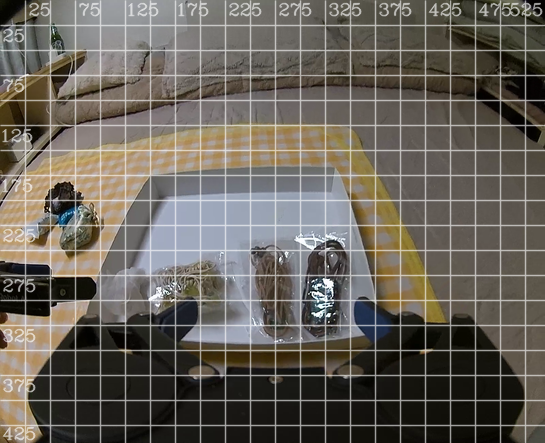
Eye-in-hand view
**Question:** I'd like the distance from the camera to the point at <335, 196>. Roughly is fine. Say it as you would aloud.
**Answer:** three hundred ninety-five millimetres

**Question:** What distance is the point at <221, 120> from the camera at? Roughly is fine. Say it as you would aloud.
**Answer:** six hundred sixteen millimetres

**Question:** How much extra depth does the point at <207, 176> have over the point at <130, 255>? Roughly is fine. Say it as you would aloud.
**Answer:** seventy millimetres

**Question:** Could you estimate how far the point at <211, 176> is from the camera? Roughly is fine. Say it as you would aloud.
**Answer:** three hundred ninety-three millimetres

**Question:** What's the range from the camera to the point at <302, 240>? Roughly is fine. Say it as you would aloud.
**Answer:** three hundred forty-two millimetres

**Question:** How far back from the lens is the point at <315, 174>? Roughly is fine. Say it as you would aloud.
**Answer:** three hundred ninety-three millimetres

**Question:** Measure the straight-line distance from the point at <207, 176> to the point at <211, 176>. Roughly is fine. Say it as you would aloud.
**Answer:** seven millimetres

